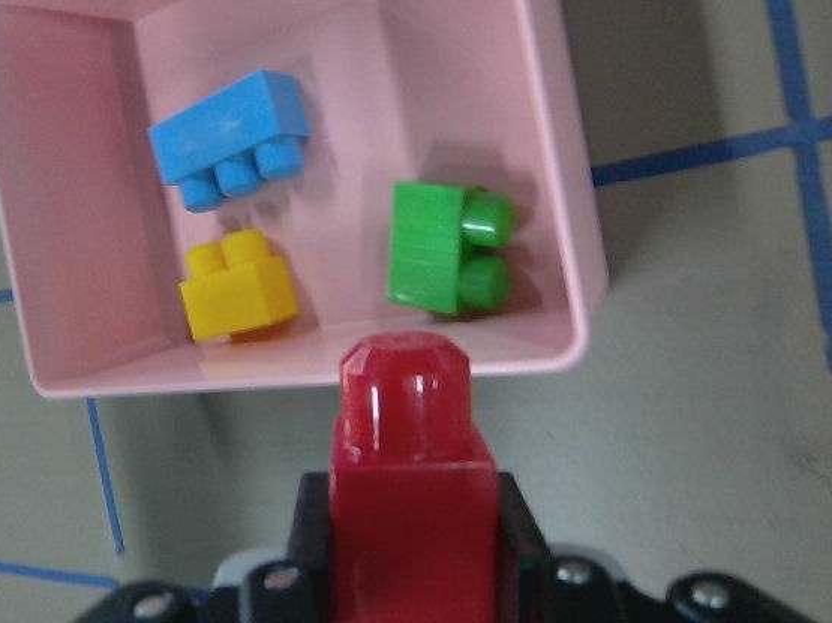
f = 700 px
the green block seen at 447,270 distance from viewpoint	33.4 centimeters.
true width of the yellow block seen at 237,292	6.3 centimeters.
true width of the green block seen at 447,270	5.3 centimeters.
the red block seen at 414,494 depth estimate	13.1 centimeters.
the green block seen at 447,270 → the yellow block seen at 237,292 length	13.3 centimeters.
